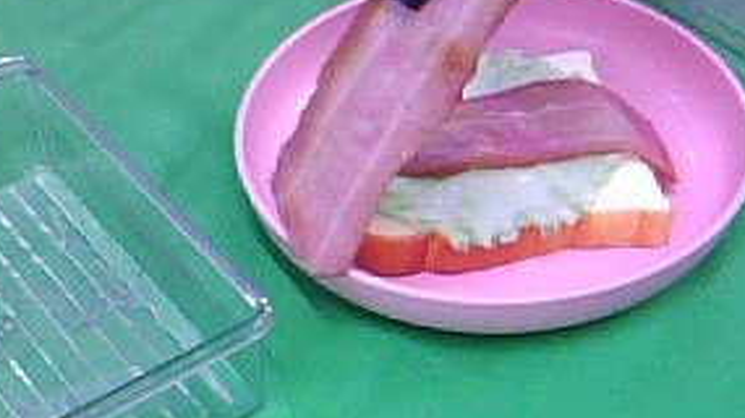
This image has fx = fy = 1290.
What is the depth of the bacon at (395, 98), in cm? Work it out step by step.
True span ≈ 4.4 cm
Edges: (331, 58), (437, 125)
Span in pixels = √((437 − 331)² + (125 − 58)²) = 125 px
Distance = focal length × true span ÷ span in pixels = 1290 × 4.4 ÷ 125 = 45.4 cm
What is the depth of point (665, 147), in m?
0.527
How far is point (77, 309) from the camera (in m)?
0.505
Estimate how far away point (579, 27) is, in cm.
58.3
